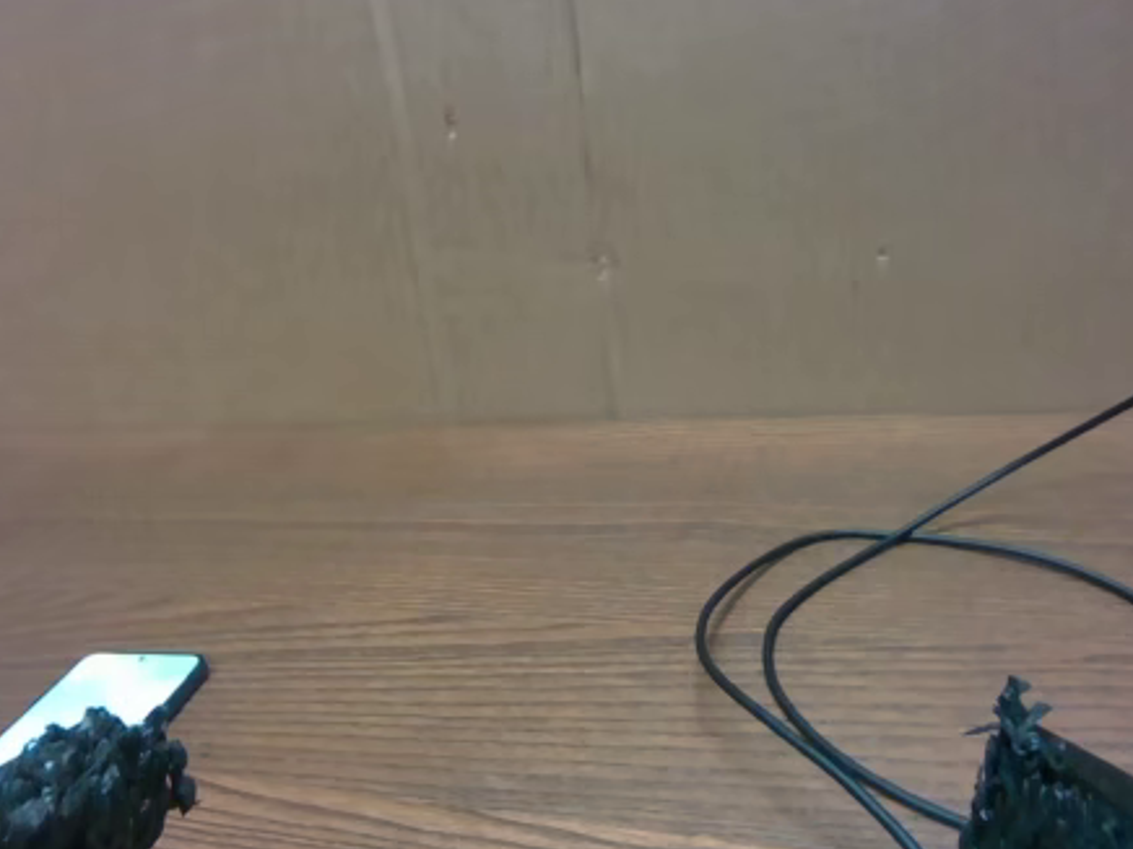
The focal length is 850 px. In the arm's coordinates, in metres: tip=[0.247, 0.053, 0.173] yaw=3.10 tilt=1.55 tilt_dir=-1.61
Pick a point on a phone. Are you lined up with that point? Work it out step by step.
Phone: pixel (131, 681)
Spot straight below the gripper: below the image
Offset right in the image ≈ -0.249 m
Offset up in the image ≈ 0.253 m
Image right, in the arm's axes = (cos(yaw), sin(yaw)) = (cos(3.10), sin(3.10)) = (-0.999, 0.042)
Image up, in the arm's axes = (-sin(yaw), cos(yaw)) = (-0.042, -0.999)
Move = offset right · image right + offset up · image up = -0.249 · (-0.999, 0.042) + 0.253 · (-0.042, -0.999) = (0.238, -0.263) m
New position = tip + move = (0.247, 0.053) + (0.238, -0.263) = (0.485, -0.210) m
Length of the move = √(0.238² + (-0.263)²) = 0.355 m
Lined up (within 0.02 m)? 0.355 ≥ 0.02, so no
